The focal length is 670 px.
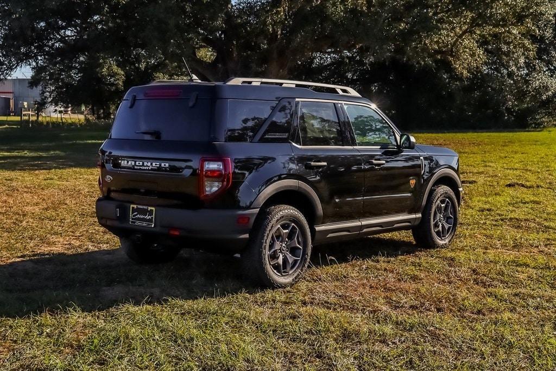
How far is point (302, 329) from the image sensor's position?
4.76 m

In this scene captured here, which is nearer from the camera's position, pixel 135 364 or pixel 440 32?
pixel 135 364

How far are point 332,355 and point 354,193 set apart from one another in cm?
270

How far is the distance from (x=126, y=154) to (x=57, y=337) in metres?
2.03

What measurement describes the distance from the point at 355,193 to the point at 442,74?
3042cm

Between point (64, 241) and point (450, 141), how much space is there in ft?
69.0

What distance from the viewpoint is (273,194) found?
19.4 feet

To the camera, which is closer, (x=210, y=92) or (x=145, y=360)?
(x=145, y=360)

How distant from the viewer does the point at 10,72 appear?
24875mm

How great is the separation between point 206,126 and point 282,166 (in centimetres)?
78

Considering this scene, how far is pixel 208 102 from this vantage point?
582 cm

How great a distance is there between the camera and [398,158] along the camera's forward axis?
7.26 m

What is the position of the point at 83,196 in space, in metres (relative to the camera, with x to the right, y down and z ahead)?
(-3.46, 0.20, 11.96)

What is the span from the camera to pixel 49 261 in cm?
705

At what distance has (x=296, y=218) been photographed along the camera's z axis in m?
6.06

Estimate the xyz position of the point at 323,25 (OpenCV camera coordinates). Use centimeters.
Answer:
(147, -511, 2147)

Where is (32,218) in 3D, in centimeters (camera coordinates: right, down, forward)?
(-354, 47, 968)

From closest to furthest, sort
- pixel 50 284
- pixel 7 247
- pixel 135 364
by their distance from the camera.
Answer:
pixel 135 364 → pixel 50 284 → pixel 7 247

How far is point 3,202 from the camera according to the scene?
36.3ft

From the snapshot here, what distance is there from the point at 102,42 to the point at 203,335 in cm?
2008

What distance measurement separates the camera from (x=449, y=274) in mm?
6520

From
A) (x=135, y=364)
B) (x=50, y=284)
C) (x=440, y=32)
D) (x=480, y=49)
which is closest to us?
(x=135, y=364)

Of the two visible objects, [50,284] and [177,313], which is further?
[50,284]
